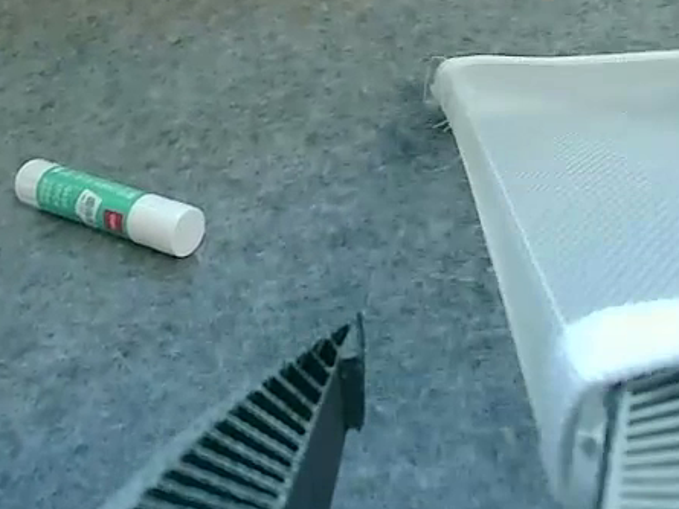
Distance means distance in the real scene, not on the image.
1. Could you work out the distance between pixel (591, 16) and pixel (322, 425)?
31 centimetres
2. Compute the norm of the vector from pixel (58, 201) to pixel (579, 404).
25 centimetres
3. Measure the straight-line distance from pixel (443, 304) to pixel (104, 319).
13 centimetres
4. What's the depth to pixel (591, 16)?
35 centimetres
